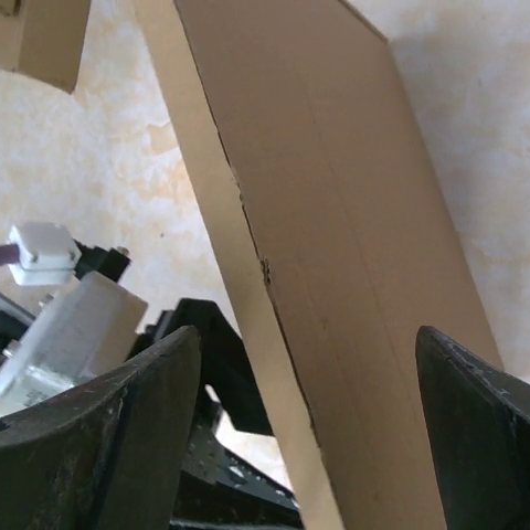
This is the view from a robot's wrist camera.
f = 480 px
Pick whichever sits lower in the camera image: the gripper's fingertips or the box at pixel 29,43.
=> The gripper's fingertips are lower in the camera image.
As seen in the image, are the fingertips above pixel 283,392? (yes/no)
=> Yes.
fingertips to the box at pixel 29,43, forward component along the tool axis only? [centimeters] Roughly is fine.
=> Around 34 centimeters to go.
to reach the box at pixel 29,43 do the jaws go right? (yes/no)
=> No.
